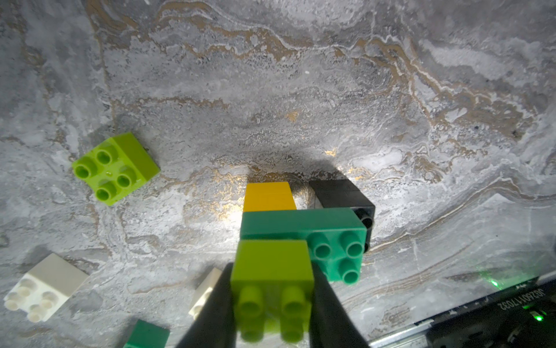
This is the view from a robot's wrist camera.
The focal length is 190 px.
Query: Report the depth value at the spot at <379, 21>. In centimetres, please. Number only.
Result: 10.6
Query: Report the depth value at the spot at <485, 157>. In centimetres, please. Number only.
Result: 13.5
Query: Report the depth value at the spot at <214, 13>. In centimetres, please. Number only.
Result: 10.2
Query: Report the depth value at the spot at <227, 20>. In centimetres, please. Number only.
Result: 10.3
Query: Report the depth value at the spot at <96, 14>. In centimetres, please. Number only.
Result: 10.0
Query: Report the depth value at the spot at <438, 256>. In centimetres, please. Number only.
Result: 16.4
